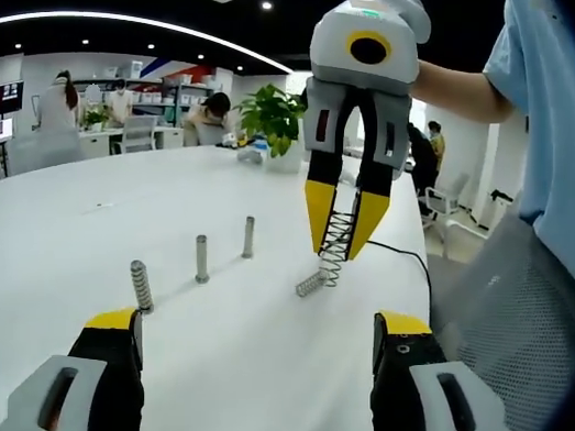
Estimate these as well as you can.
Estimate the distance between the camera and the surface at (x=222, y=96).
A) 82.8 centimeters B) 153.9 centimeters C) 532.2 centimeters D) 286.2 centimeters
B) 153.9 centimeters

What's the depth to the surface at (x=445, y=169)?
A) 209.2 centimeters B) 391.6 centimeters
B) 391.6 centimeters

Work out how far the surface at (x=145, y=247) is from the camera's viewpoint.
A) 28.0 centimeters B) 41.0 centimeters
A) 28.0 centimeters

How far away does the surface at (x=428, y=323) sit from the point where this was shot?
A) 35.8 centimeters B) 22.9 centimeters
B) 22.9 centimeters

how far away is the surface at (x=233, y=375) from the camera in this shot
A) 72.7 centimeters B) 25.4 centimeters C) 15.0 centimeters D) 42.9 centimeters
C) 15.0 centimeters

